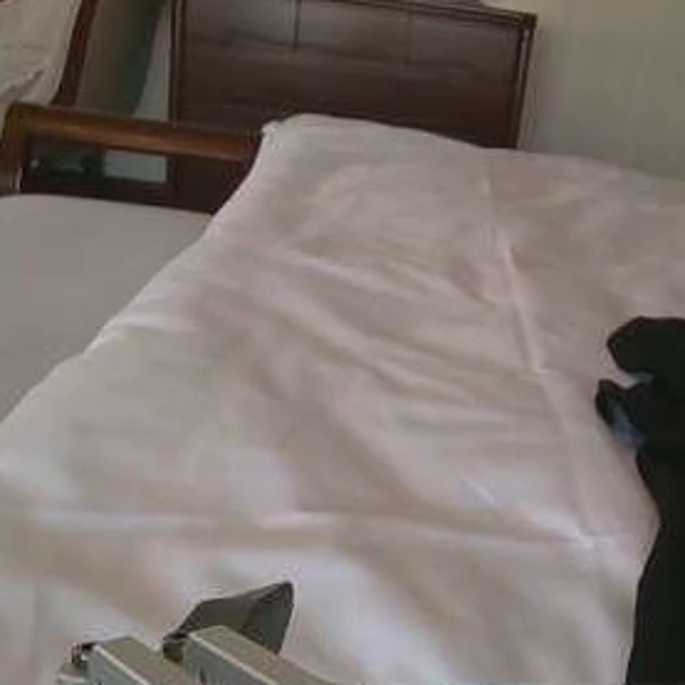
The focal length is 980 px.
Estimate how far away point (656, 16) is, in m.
3.603
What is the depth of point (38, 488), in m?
0.435
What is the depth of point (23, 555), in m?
0.386
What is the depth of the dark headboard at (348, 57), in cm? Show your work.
Physical size ~ 113.5 cm
Opposite edges: (174, 45), (526, 71)
Size in pixels = sqrt((526 - 174)**2 + (71 - 45)**2) = 353 px
Depth = focal length * physical size / size in pixels = 980 * 113.5 / 353 = 315.1 cm
